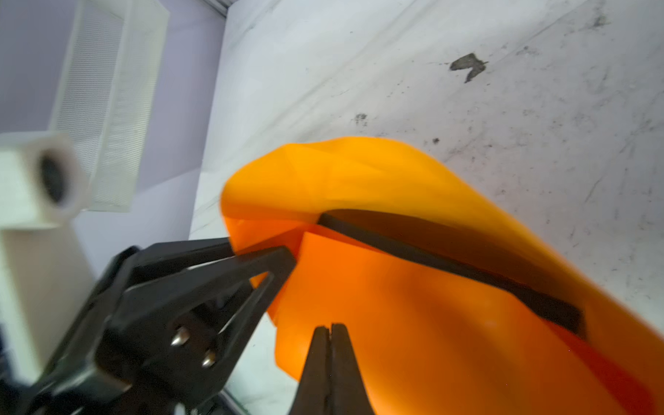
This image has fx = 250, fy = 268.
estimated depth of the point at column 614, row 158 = 0.176 m
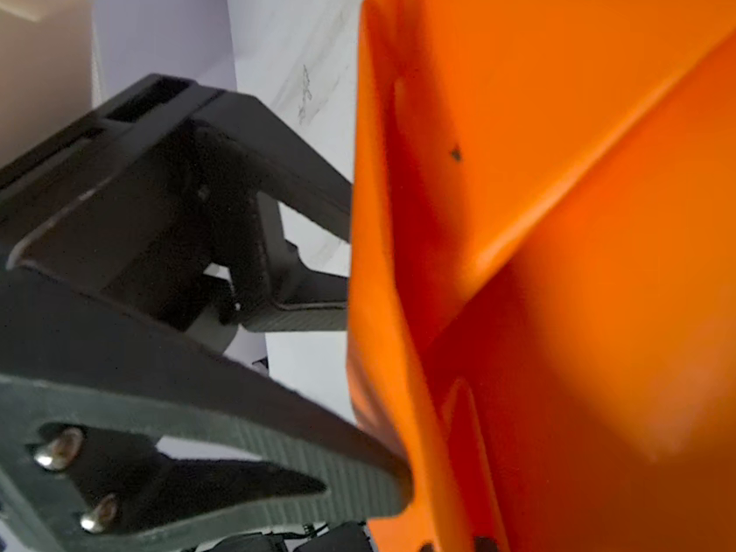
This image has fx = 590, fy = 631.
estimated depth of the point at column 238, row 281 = 0.176 m
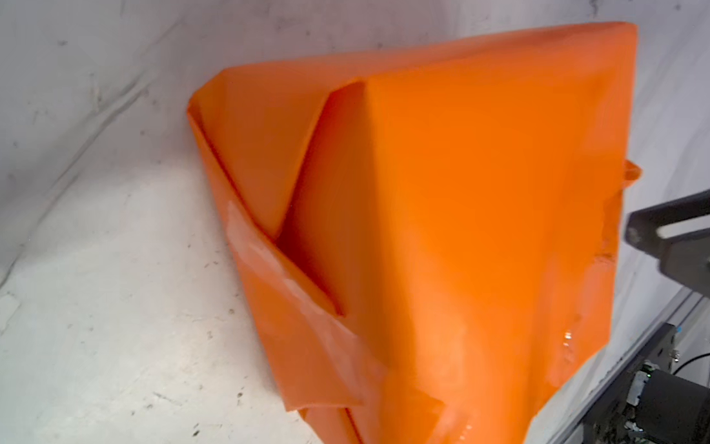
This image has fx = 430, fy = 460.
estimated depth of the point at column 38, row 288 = 0.128 m
